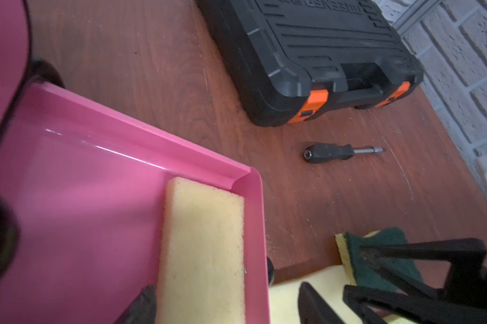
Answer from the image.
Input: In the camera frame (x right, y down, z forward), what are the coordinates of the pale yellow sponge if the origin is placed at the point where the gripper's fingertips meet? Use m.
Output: -0.020, 0.014, 0.074
